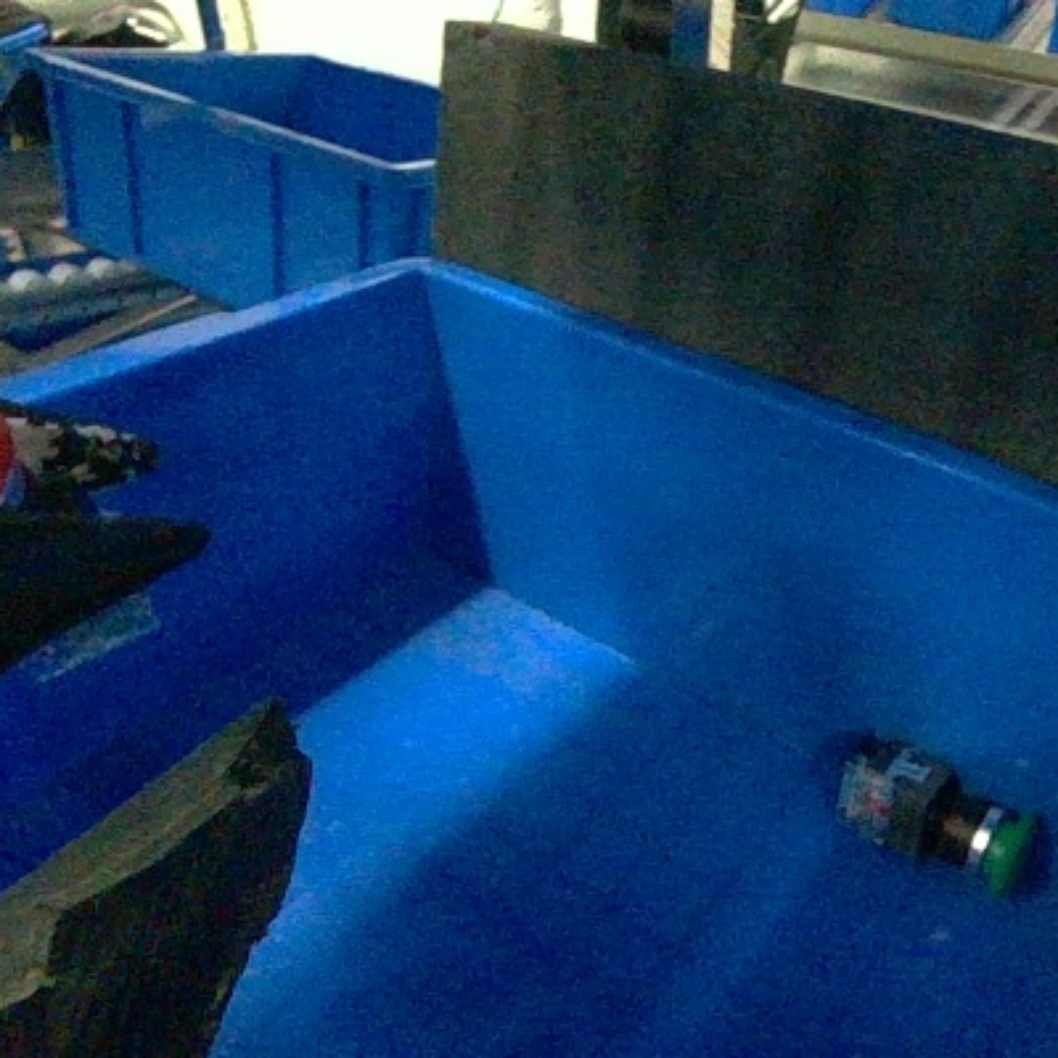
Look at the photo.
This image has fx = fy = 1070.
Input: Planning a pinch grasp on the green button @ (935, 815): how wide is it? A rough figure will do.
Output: I'd say 0.04 m.
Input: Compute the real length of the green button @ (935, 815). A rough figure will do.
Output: Somewhere around 0.08 m.
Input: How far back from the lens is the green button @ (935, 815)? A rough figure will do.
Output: It's 0.43 m away.
